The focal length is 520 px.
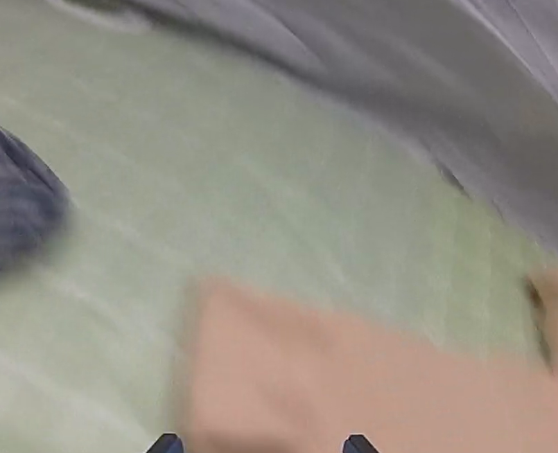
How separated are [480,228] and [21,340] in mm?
361

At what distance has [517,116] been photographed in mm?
395

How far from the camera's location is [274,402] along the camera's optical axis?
0.758ft

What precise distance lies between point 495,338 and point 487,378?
0.129 ft

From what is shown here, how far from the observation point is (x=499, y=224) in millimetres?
441

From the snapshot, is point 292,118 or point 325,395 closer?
point 325,395

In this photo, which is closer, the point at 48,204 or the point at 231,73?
the point at 48,204

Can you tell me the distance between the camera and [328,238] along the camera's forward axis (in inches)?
12.70

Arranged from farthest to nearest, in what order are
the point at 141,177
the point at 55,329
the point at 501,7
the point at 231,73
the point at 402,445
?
1. the point at 231,73
2. the point at 501,7
3. the point at 141,177
4. the point at 402,445
5. the point at 55,329

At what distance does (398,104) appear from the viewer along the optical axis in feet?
1.398

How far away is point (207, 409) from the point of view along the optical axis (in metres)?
0.215

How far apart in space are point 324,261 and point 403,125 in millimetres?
189

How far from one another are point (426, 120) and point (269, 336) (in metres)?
0.265

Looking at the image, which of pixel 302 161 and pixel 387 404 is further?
pixel 302 161

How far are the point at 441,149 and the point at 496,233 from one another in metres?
0.088

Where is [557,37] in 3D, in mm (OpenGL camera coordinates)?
(214, 157, -345)

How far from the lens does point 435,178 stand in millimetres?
437

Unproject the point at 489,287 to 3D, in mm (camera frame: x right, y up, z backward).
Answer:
(160, -42, -370)

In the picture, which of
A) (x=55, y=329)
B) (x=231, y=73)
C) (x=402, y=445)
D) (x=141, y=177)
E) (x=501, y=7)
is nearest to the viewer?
(x=55, y=329)

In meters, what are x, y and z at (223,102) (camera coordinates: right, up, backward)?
(-0.040, 0.092, -0.373)

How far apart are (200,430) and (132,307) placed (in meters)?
0.066

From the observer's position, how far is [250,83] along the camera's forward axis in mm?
406

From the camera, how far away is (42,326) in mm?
207
